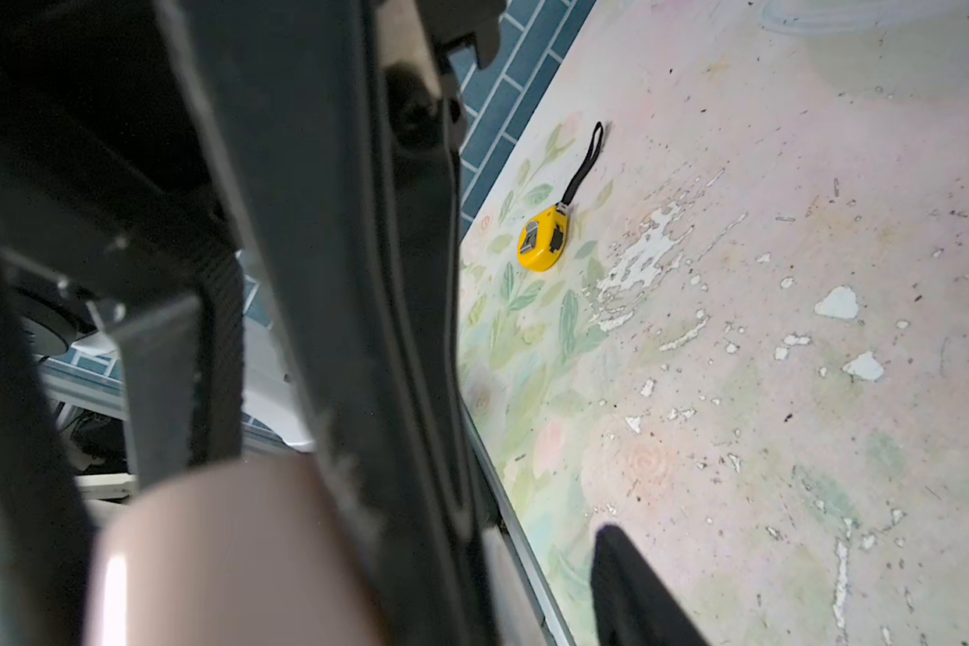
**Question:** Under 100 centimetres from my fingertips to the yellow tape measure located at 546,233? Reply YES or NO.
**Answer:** YES

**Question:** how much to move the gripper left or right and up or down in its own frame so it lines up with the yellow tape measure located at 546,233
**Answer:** right 9.4 centimetres, then down 13.2 centimetres

